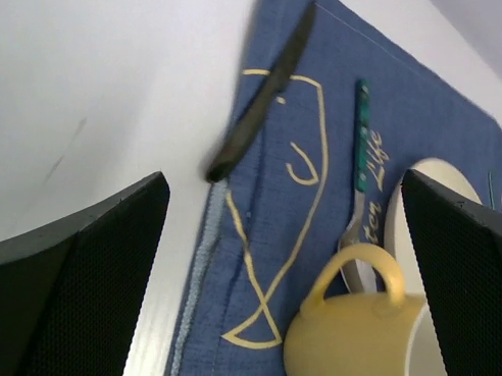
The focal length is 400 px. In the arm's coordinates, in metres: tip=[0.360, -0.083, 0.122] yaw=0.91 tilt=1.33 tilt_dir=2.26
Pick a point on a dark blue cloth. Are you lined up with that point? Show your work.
Dark blue cloth: at (286, 205)
Going straight down, the gripper lands at: (159, 218)
Offset right in the picture ≈ 0.091 m
Offset up in the picture ≈ 0.017 m
Picture right, in the arm's axes = (cos(yaw), sin(yaw)) = (cos(0.91), sin(0.91)) = (0.614, 0.790)
Picture up, in the arm's axes = (-sin(yaw), cos(yaw)) = (-0.790, 0.614)
Move = offset right * picture right + offset up * picture up = 0.091 * (0.614, 0.790) + 0.017 * (-0.790, 0.614) = (0.042, 0.082) m
Goal = tip + move = (0.360, -0.083) + (0.042, 0.082) = (0.402, -0.001) m
Length of the move = sqrt(0.042^2 + 0.082^2) = 0.092 m
Lined up (within 0.02 m)? 0.092 >= 0.02, so no
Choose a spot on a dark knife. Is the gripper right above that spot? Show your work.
Dark knife: at (240, 139)
Going straight down, the gripper lands at: (159, 218)
Offset right in the picture ≈ 0.050 m
Offset up in the picture ≈ 0.058 m
Picture right, in the arm's axes = (cos(yaw), sin(yaw)) = (cos(0.91), sin(0.91)) = (0.614, 0.790)
Picture up, in the arm's axes = (-sin(yaw), cos(yaw)) = (-0.790, 0.614)
Move = offset right * picture right + offset up * picture up = 0.050 * (0.614, 0.790) + 0.058 * (-0.790, 0.614) = (-0.015, 0.075) m
Goal = tip + move = (0.360, -0.083) + (-0.015, 0.075) = (0.345, -0.008) m
Length of the move = sqrt((-0.015)^2 + 0.075^2) = 0.076 m
Lined up (within 0.02 m)? 0.076 >= 0.02, so no
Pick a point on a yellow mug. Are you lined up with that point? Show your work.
Yellow mug: at (371, 334)
Going straight down, the gripper lands at: (159, 218)
Offset right in the picture ≈ 0.093 m
Offset up in the picture ≈ -0.062 m
Picture right, in the arm's axes = (cos(yaw), sin(yaw)) = (cos(0.91), sin(0.91)) = (0.614, 0.790)
Picture up, in the arm's axes = (-sin(yaw), cos(yaw)) = (-0.790, 0.614)
Move = offset right * picture right + offset up * picture up = 0.093 * (0.614, 0.790) + (-0.062) * (-0.790, 0.614) = (0.106, 0.035) m
Goal = tip + move = (0.360, -0.083) + (0.106, 0.035) = (0.466, -0.048) m
Length of the move = sqrt(0.106^2 + 0.035^2) = 0.112 m
Lined up (within 0.02 m)? 0.112 >= 0.02, so no
